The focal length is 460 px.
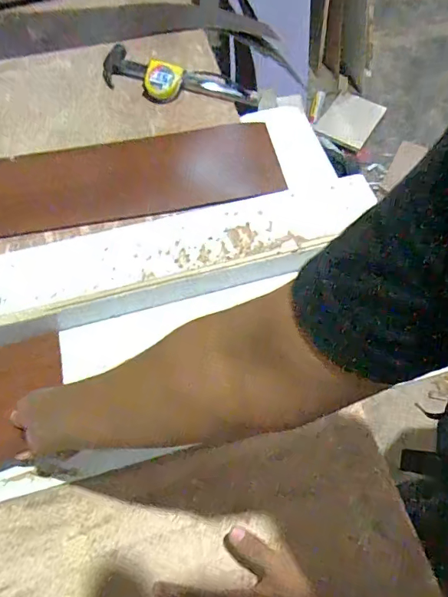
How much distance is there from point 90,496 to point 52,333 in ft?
0.736

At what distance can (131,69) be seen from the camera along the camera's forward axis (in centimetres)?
91.1

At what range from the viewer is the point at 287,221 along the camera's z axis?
716mm

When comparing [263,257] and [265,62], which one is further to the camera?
[265,62]

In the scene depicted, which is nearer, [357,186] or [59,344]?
[59,344]

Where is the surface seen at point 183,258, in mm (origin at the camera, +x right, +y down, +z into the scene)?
(-60, -60, 680)

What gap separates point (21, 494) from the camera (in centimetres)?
53.7

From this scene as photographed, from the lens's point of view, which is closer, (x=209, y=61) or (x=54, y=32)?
(x=209, y=61)

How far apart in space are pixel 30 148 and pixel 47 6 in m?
0.469

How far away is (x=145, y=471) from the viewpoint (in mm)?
547

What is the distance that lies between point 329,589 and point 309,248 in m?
0.404

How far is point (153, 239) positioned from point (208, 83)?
14.57 inches

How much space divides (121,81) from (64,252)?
1.361 ft

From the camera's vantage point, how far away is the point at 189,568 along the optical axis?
0.494 metres

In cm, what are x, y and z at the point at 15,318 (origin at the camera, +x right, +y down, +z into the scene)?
(-27.0, 2.5, 59.2)

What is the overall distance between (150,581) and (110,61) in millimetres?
888

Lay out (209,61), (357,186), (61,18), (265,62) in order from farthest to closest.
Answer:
(265,62) → (61,18) → (209,61) → (357,186)

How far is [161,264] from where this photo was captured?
26.38 inches

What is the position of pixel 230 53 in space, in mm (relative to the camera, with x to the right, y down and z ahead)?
(17, -649, 1208)

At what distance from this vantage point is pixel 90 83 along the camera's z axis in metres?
0.879

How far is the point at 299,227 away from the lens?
0.710 m

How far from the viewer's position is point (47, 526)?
52.4 cm

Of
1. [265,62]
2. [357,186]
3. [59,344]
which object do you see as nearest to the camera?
[59,344]
